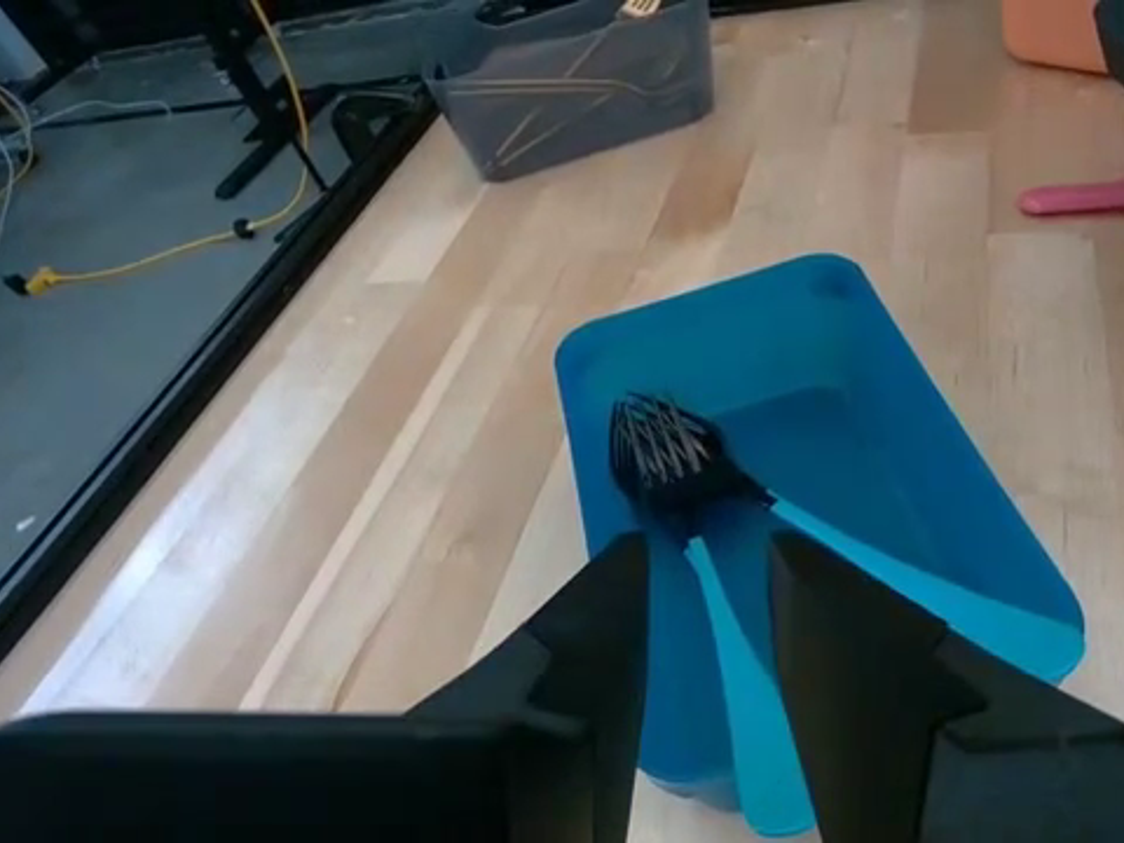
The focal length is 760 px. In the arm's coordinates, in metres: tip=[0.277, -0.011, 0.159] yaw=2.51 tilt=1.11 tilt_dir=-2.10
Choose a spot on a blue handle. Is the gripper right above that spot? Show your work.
Blue handle: at (764, 757)
Where the gripper would land: (765, 799)
Offset right in the picture ≈ 0.001 m
Offset up in the picture ≈ 0.009 m
Picture right, in the arm's axes = (cos(yaw), sin(yaw)) = (cos(2.51), sin(2.51)) = (-0.807, 0.590)
Picture up, in the arm's axes = (-sin(yaw), cos(yaw)) = (-0.590, -0.807)
Move = offset right × picture right + offset up × picture up = 0.001 × (-0.807, 0.590) + 0.009 × (-0.590, -0.807) = (-0.006, -0.007) m
New position = tip + move = (0.277, -0.011) + (-0.006, -0.007) = (0.271, -0.018) m
Distance to move = √((-0.006)² + (-0.007)²) = 0.009 m
Lined up (within 0.02 m)? 0.009 < 0.02, so yes
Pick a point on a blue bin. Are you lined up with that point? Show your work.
Blue bin: at (776, 350)
Where the gripper would land: (765, 799)
Offset right in the picture ≈ 0.026 m
Offset up in the picture ≈ 0.191 m
Picture right, in the arm's axes = (cos(yaw), sin(yaw)) = (cos(2.51), sin(2.51)) = (-0.807, 0.590)
Picture up, in the arm's axes = (-sin(yaw), cos(yaw)) = (-0.590, -0.807)
Move = offset right × picture right + offset up × picture up = 0.026 × (-0.807, 0.590) + 0.191 × (-0.590, -0.807) = (-0.134, -0.139) m
New position = tip + move = (0.277, -0.011) + (-0.134, -0.139) = (0.143, -0.150) m
Distance to move = √((-0.134)² + (-0.139)²) = 0.193 m
Lined up (within 0.02 m)? 0.193 ≥ 0.02, so no
